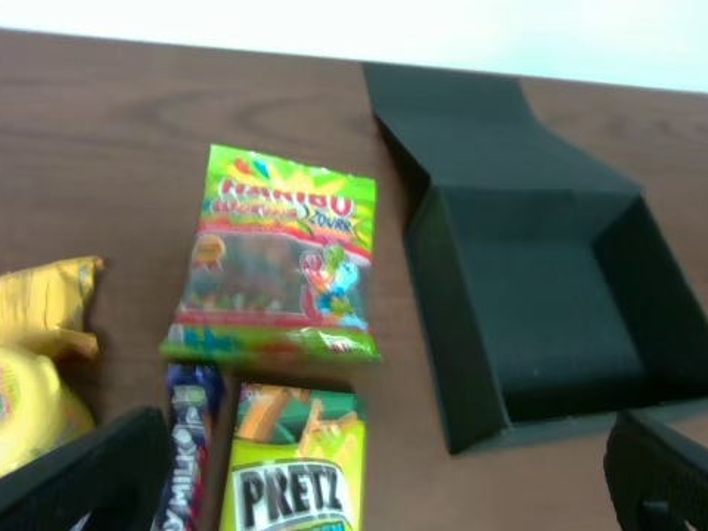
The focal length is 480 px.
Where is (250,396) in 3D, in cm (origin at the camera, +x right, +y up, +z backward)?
(-6.4, -8.1, -30.0)

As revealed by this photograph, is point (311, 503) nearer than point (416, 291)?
Yes

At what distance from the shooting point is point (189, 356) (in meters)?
0.316

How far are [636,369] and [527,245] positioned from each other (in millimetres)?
143

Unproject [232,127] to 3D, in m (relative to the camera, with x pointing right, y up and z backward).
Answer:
(-0.111, 0.126, -0.445)

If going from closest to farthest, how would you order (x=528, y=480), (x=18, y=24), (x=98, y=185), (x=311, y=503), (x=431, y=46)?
(x=311, y=503) < (x=528, y=480) < (x=98, y=185) < (x=18, y=24) < (x=431, y=46)

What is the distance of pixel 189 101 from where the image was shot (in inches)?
17.79

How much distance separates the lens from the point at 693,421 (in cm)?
38.4

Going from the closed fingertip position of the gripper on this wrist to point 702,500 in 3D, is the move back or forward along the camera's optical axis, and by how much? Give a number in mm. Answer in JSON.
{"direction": "back", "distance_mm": 30}

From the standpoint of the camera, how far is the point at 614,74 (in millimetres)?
630

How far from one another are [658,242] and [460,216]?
0.166m

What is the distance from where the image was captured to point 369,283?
38.7 centimetres

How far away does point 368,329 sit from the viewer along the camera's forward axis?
35.8 centimetres

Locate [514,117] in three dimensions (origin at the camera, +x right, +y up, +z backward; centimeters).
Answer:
(18.6, 17.2, -54.5)

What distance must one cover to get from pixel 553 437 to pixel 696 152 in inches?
19.71

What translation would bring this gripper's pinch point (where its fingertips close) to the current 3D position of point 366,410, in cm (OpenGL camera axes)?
(0.4, -6.8, -24.0)

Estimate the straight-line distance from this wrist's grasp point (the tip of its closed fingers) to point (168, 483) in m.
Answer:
0.217

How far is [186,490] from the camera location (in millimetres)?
264

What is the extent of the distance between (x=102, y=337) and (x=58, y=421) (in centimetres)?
10.3

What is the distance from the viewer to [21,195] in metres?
0.366

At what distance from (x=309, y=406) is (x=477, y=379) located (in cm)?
10.7

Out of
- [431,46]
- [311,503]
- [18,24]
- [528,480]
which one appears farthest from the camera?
[431,46]

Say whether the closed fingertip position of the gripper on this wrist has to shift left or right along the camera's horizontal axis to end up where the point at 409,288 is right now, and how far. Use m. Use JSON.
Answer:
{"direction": "right", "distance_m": 0.041}

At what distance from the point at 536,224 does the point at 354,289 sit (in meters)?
0.177

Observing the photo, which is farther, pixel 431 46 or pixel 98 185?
pixel 431 46

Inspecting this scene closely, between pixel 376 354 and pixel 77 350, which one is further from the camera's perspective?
pixel 376 354

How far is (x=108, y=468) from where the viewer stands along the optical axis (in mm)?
79
